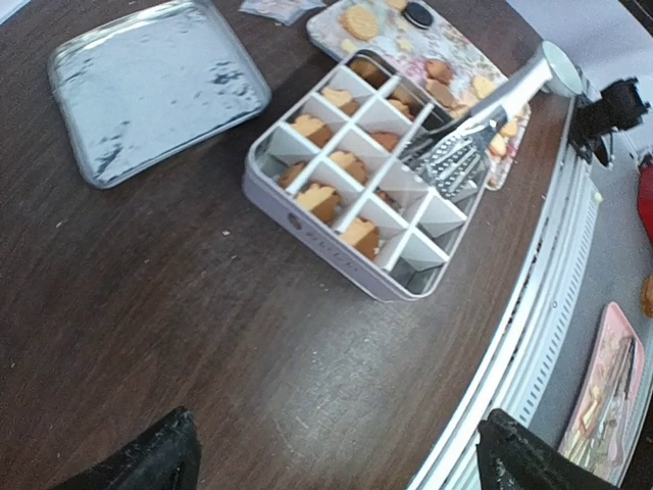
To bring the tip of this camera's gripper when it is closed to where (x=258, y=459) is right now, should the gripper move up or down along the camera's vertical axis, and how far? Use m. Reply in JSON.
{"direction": "down", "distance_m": 0.121}

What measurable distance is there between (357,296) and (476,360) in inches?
6.30

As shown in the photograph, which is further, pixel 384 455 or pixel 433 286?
pixel 384 455

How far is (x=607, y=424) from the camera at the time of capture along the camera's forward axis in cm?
38.4

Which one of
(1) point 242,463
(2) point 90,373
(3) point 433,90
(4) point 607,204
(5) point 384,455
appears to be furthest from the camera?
(4) point 607,204

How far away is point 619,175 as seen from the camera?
553mm

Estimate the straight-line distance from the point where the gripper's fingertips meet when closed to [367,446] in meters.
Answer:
0.23

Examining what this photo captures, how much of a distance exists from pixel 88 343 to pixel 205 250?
0.13 m

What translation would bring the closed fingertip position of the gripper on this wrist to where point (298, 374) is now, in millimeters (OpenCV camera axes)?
(-33, 47, 186)

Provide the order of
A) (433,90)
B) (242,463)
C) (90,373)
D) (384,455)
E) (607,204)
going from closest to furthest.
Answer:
1. (90,373)
2. (242,463)
3. (384,455)
4. (433,90)
5. (607,204)

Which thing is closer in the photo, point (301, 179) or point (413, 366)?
point (301, 179)

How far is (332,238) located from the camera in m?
0.25

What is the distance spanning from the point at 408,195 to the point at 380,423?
214 millimetres

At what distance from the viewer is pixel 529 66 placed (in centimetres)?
28.8

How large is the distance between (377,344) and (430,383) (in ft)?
0.24

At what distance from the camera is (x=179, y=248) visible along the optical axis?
263 millimetres

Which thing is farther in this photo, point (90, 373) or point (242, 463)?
point (242, 463)

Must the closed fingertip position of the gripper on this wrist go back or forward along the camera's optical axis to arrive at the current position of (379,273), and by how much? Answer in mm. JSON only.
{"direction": "forward", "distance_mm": 166}

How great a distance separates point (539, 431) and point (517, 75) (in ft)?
1.42

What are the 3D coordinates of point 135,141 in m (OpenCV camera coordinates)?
(-0.177, -0.101, 0.258)

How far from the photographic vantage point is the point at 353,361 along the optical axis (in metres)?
0.30

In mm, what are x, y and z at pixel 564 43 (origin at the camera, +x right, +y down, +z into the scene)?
(510, -472, 549)

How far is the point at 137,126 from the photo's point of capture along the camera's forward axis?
260 millimetres

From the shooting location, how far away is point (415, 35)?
391mm

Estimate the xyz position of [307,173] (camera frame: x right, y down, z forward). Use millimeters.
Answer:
(-21, -62, 252)

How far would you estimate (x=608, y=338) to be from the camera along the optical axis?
16.96 inches

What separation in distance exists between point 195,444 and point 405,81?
13.19 inches
